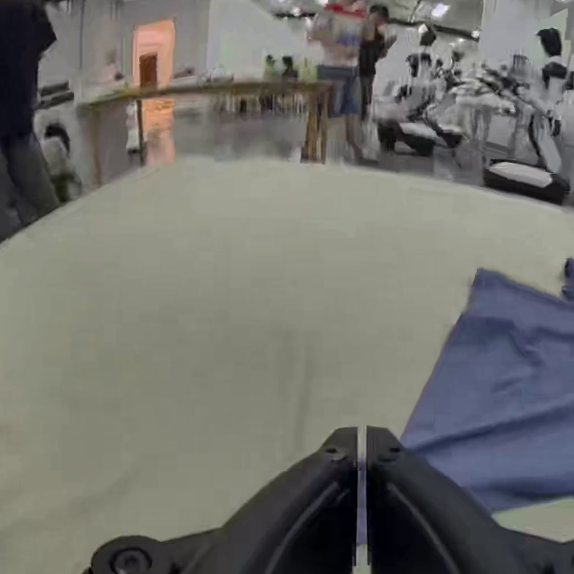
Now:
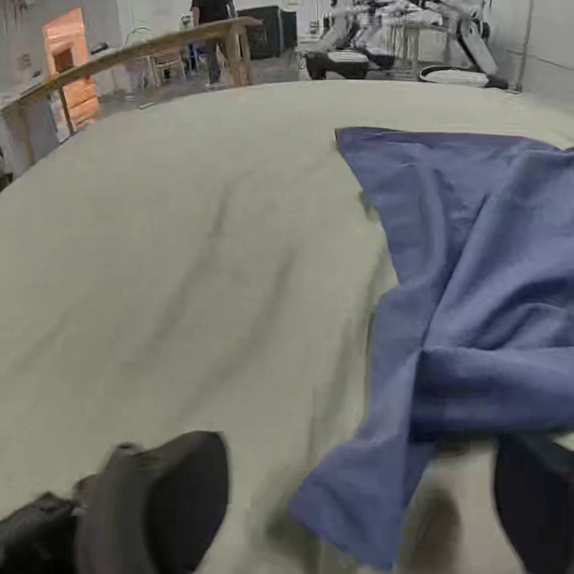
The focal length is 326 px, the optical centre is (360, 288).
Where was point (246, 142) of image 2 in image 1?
[326, 271]
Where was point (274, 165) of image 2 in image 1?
[356, 325]
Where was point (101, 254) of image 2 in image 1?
[175, 400]
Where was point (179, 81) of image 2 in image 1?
[254, 117]
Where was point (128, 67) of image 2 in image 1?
[208, 96]
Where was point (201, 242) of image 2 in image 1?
[286, 430]
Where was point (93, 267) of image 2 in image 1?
[168, 416]
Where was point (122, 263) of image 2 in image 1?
[202, 426]
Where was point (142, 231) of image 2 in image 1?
[221, 386]
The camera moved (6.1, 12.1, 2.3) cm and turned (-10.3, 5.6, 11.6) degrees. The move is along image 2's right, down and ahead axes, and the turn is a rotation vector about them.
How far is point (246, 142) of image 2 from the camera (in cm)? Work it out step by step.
Match in image 1: (326, 271)
Lens distortion: too large to triangulate
Depth by eye: about 42.8 cm
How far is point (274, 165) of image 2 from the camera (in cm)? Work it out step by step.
Match in image 1: (356, 325)
Lens distortion: too large to triangulate
Depth by eye: about 35.2 cm
